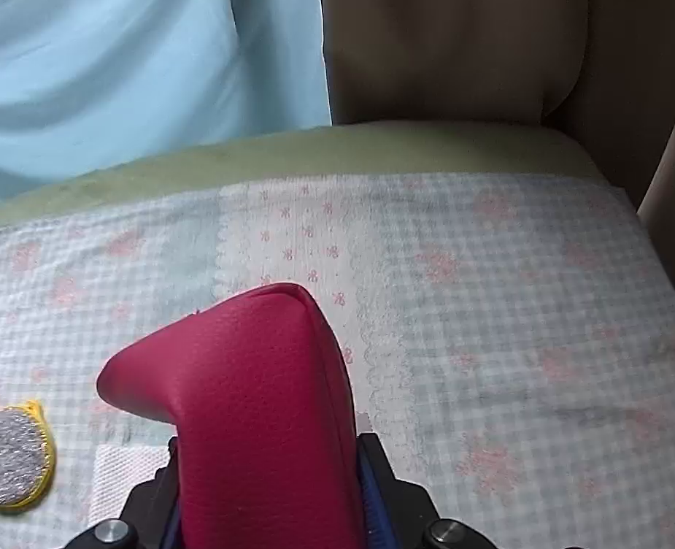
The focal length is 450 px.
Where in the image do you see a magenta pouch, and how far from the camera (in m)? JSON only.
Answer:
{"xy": [268, 462], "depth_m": 0.088}

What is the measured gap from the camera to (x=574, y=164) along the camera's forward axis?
0.550 meters

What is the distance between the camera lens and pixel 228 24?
665mm

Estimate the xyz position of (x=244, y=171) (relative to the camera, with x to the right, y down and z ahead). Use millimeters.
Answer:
(-115, -132, 549)

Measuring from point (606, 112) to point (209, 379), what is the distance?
717 millimetres

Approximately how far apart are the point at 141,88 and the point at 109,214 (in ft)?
1.098

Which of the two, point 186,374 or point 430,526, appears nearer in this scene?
point 430,526

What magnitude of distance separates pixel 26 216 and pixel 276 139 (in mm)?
383

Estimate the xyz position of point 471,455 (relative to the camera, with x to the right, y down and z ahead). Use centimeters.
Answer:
(11.2, 14.0, 32.8)

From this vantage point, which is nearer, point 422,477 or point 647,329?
point 422,477

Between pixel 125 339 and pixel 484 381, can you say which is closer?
pixel 484 381

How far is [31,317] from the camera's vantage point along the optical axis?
43.0 centimetres

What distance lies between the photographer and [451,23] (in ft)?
1.650

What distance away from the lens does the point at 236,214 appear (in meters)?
0.500

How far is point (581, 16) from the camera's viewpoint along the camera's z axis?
0.469 meters

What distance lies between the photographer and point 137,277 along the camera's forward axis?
45.5 centimetres

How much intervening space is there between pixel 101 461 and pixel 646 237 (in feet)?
2.115

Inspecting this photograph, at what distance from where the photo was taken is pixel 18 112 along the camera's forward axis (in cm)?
67.0
